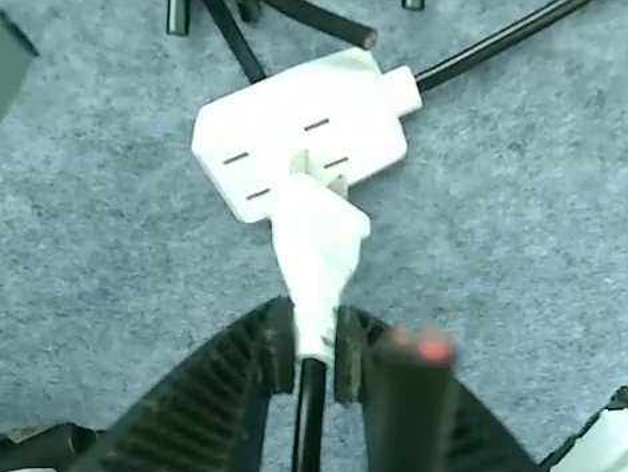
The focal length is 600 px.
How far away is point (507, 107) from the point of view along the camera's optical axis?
16.0 centimetres

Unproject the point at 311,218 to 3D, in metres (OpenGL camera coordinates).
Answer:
(-0.001, 0.004, -0.136)

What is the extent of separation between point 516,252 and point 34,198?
14.3cm

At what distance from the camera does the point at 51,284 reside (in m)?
0.192

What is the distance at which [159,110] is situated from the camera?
164 millimetres

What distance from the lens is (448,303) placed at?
19.2 centimetres

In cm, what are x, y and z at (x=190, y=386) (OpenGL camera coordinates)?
(-2.1, -2.5, -10.3)

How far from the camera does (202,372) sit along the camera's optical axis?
0.107 m

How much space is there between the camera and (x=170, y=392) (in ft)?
0.332

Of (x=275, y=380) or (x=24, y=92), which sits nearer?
(x=275, y=380)

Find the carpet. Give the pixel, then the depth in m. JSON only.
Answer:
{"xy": [582, 227], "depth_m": 0.177}

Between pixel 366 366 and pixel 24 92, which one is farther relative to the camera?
pixel 24 92

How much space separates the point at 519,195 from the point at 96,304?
0.134 m

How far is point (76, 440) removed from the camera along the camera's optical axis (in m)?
0.219

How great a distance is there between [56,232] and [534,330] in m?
0.152

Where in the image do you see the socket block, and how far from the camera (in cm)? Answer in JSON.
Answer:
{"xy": [268, 147], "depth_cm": 14.9}

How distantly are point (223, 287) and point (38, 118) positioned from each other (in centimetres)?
7.0

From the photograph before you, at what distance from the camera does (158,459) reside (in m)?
0.087

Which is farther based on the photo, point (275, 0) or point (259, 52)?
point (259, 52)
